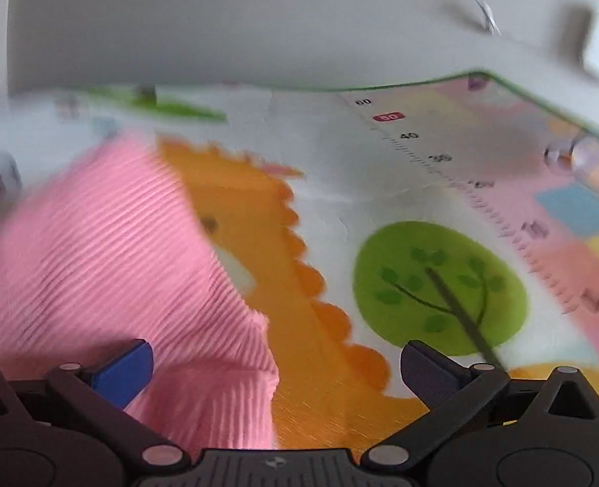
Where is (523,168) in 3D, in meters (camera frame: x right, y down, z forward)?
(0.293, -0.099, 0.431)

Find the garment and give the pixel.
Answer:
(80,265)

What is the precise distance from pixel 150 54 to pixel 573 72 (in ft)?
3.419

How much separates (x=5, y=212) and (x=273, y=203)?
0.745 feet

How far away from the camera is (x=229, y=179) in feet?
1.136

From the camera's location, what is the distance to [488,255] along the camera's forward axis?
0.292 metres

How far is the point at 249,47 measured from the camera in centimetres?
81.1

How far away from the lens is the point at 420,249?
305mm

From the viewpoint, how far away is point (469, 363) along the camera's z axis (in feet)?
0.679

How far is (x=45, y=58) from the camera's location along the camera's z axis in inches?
36.36

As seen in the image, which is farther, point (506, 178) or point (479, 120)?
point (479, 120)

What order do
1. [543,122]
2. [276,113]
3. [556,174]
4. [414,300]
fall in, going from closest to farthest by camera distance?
1. [414,300]
2. [556,174]
3. [543,122]
4. [276,113]

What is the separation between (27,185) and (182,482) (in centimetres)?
31.3

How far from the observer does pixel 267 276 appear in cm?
25.6

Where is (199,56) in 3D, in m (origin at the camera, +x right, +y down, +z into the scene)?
(-0.241, -0.466, 0.842)

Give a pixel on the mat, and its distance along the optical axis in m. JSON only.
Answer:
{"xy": [373, 193], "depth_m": 0.389}

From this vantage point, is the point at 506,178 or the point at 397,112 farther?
the point at 397,112

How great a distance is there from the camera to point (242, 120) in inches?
22.87

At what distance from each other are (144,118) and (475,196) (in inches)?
15.70
